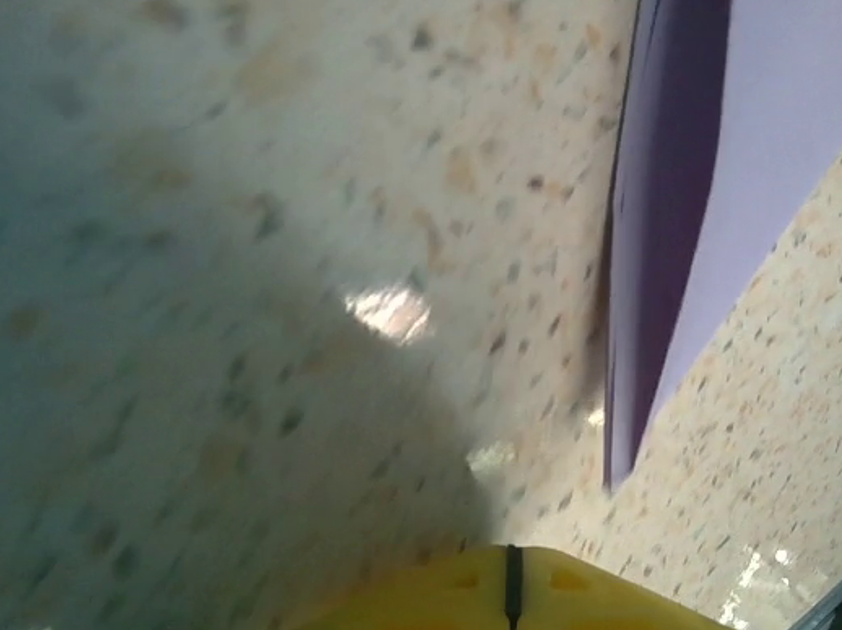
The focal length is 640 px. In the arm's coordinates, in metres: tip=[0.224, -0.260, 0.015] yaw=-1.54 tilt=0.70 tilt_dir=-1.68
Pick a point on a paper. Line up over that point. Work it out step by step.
Paper: at (789, 64)
Spot straight below the gripper: (490, 557)
Offset right in the image ≈ 0.053 m
Offset up in the image ≈ 0.064 m
Image right, in the arm's axes = (cos(yaw), sin(yaw)) = (cos(-1.54), sin(-1.54)) = (0.031, -1.000)
Image up, in the arm's axes = (-sin(yaw), cos(yaw)) = (1.000, 0.031)
Move = offset right × image right + offset up × image up = 0.053 × (0.031, -1.000) + 0.064 × (1.000, 0.031) = (0.066, -0.051) m
New position = tip + move = (0.224, -0.260) + (0.066, -0.051) = (0.290, -0.311) m
Distance to move = √(0.066² + (-0.051)²) = 0.083 m
Already lined up (within 0.02 m)? 0.083 ≥ 0.02, so no
